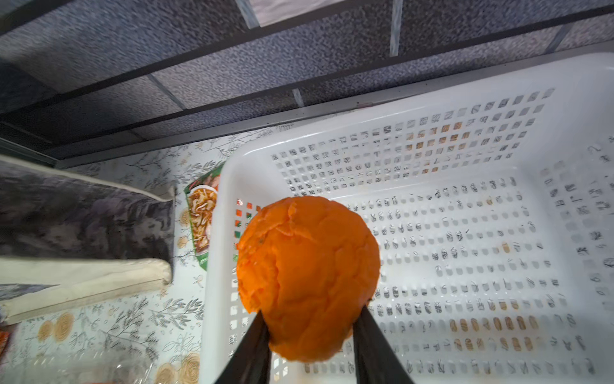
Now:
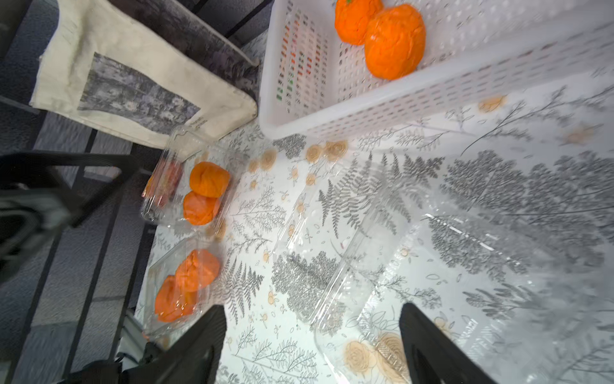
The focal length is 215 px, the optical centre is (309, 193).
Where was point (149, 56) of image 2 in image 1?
out of view
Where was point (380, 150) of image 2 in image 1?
out of view
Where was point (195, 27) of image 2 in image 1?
[56, 183]
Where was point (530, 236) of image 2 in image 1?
out of view
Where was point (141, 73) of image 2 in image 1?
out of view
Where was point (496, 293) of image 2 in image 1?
out of view
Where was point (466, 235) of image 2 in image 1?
out of view
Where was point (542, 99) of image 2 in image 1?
out of view
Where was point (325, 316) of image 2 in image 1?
out of view
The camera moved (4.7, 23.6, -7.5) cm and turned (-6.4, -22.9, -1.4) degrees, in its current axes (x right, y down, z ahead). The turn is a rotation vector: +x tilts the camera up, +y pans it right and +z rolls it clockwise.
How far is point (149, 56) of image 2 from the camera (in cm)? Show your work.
Same point in image 1: out of view, so can't triangulate
Estimated depth ≈ 35.8 cm
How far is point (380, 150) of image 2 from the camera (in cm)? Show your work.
Same point in image 1: out of view, so can't triangulate
Estimated depth ≈ 27.2 cm
